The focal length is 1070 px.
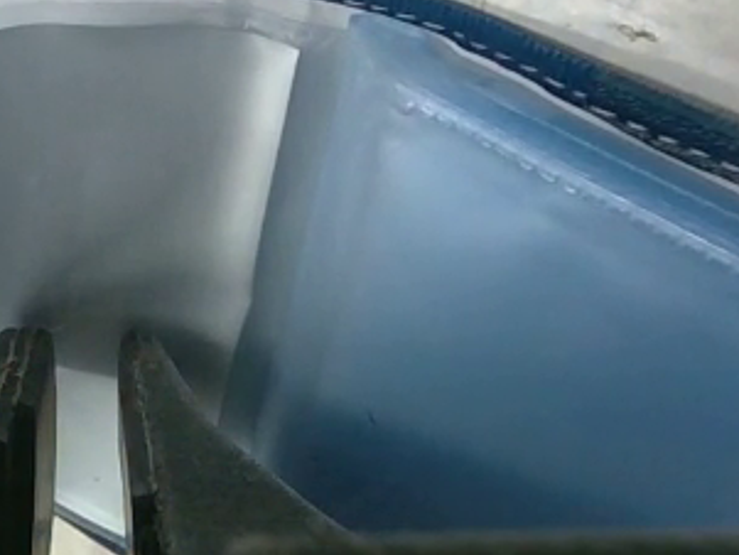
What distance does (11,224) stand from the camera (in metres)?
0.137

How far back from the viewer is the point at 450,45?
112 millimetres

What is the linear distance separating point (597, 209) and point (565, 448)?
0.027 metres

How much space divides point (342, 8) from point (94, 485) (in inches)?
3.32

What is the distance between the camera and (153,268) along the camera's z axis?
13.9cm

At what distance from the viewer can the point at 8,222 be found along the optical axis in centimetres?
13.7

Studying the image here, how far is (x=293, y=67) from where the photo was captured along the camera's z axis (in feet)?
0.397

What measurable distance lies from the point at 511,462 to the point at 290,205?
38 mm

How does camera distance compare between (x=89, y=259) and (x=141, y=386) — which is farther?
(x=89, y=259)

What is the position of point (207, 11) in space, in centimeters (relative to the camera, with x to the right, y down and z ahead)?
(-1.8, -3.0, 11.9)

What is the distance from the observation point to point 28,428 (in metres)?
0.112

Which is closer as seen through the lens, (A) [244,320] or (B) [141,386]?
(B) [141,386]

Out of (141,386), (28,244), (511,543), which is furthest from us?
(28,244)

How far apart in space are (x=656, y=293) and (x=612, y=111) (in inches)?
0.69

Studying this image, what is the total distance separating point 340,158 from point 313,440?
38 millimetres

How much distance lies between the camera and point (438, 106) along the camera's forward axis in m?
0.113

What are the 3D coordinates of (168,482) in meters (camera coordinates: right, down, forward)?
(-0.017, 0.017, 0.089)

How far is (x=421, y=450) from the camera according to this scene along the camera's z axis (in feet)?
0.427

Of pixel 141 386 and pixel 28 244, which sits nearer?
pixel 141 386

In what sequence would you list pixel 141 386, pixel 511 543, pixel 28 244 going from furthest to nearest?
pixel 28 244 → pixel 141 386 → pixel 511 543

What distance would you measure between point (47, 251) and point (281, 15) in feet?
0.154

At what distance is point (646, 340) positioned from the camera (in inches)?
4.36

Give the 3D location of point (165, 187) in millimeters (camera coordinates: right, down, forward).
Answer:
(-26, -11, 132)
